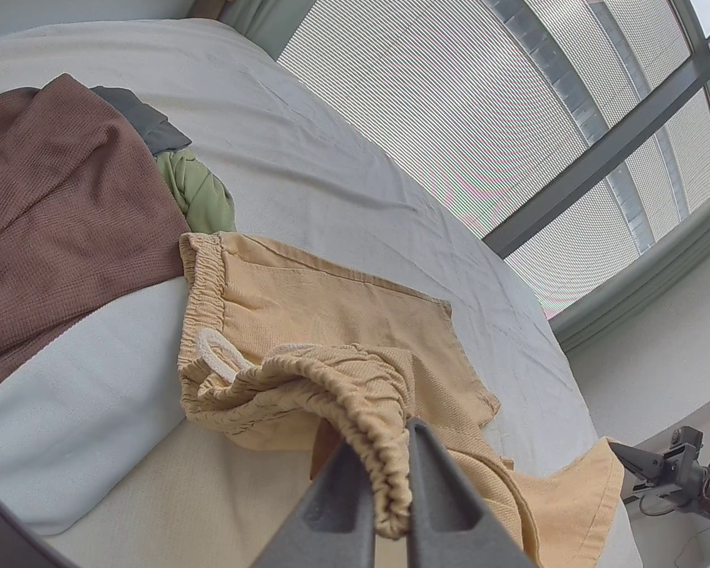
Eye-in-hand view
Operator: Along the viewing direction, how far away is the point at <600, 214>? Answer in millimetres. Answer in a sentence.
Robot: I'd say 1113 mm.
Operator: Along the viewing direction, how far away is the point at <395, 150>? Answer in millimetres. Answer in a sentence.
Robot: I'd say 1125 mm.
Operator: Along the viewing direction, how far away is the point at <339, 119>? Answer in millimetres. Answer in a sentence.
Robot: I'd say 910 mm.
